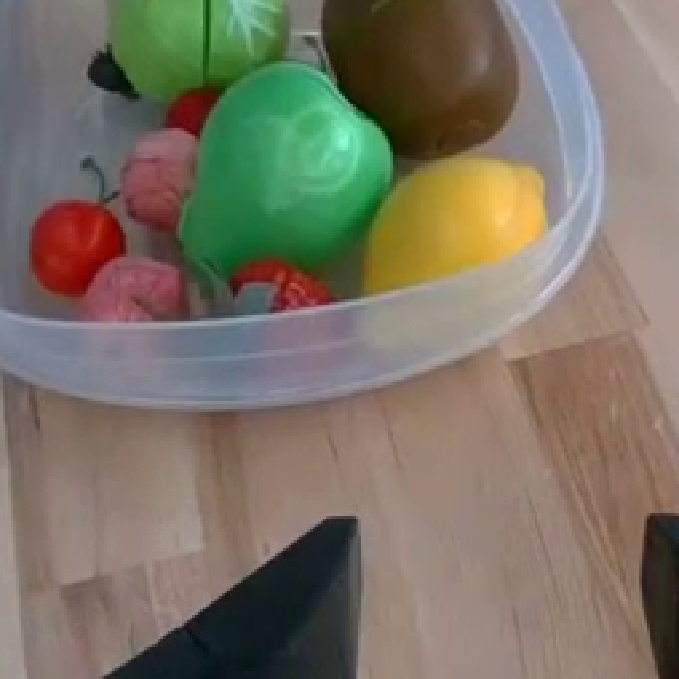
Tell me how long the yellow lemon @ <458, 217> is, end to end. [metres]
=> It's about 0.043 m long.
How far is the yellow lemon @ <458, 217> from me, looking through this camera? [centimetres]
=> Somewhere near 20.8 cm.
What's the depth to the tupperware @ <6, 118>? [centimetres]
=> It's 27.3 cm away.
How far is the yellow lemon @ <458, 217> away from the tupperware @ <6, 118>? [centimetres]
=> It's about 16.1 cm.
